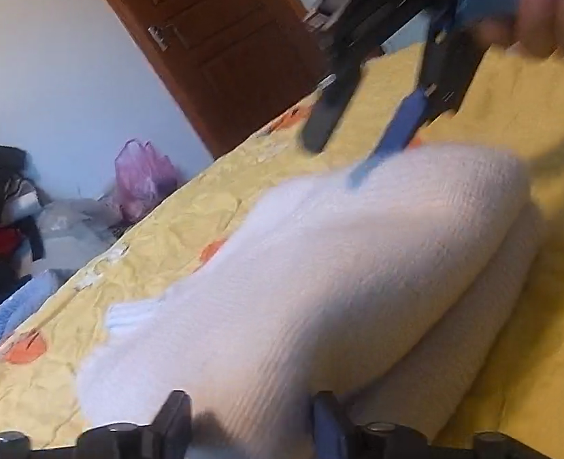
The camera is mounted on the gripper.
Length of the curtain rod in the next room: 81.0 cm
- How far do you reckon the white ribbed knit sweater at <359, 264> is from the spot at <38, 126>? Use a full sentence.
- The direct distance between the white ribbed knit sweater at <359, 264> and the spot at <38, 126> works out to 94.1 in.
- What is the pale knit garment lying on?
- On a yellow patterned cloth
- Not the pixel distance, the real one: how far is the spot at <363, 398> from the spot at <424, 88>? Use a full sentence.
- The vector from the spot at <363, 398> to the spot at <424, 88> has a length of 7.7 in.
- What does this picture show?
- A folded, pale ribbed knit garment lies on a yellow patterned cloth while a black and blue gripper reaches in from above.
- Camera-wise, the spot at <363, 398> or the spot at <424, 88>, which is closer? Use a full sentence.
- Looking at the spot at <363, 398> and the spot at <424, 88>, the camera sits closer to the spot at <363, 398>.
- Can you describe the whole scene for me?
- A pale ribbed knit garment is folded on a yellow cloth with orange and white patches, and a black and blue gripper tool hangs over it with a hand partly visible at the top right. Behind it are a brown door, a pale wall and a pile of items that includes a pinkish plastic bag. Dark gripper parts also show along the bottom edge.
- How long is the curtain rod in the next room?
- The curtain rod in the next room is 81.0 cm long.
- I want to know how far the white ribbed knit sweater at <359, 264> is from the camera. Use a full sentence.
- The distance from the camera to the white ribbed knit sweater at <359, 264> is 7.0 in.
